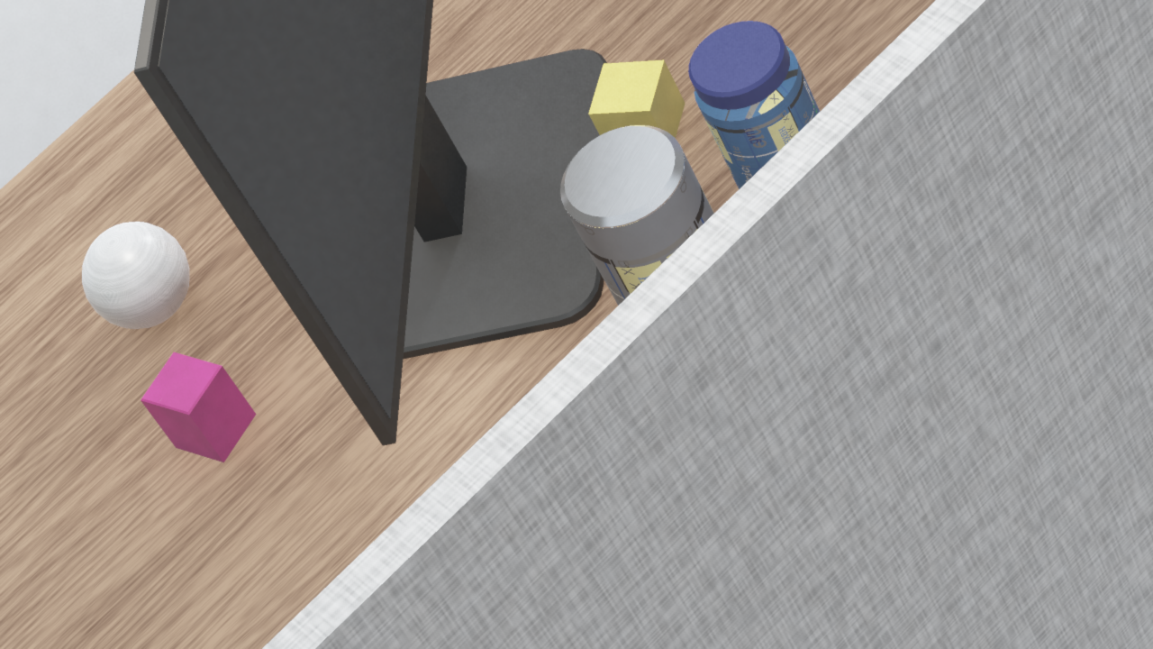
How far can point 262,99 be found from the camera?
1.741 m

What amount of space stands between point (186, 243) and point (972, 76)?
2.595 feet

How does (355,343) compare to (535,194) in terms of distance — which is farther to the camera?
(535,194)

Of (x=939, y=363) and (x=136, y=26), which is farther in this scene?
(x=136, y=26)

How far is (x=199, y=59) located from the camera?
5.478 feet

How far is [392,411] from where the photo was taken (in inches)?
72.34

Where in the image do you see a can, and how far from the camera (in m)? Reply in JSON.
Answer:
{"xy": [632, 203], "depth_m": 1.866}

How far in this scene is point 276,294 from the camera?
2.081 meters

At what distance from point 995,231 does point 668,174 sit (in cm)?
36.8

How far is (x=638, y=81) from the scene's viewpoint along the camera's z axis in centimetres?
202.6

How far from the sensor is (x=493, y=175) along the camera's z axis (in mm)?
2064

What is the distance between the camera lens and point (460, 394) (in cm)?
197.5

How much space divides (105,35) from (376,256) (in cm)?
70.1

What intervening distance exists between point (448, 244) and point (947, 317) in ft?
1.847

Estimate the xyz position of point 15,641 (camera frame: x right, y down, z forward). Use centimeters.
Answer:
(-33.1, 18.7, 197.8)

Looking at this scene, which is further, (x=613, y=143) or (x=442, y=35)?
(x=442, y=35)

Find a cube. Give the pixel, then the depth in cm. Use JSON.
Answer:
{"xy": [637, 97], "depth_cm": 201.8}

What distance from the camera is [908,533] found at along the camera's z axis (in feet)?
5.226

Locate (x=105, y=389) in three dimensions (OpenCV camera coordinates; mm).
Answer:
(-292, 41, 2082)
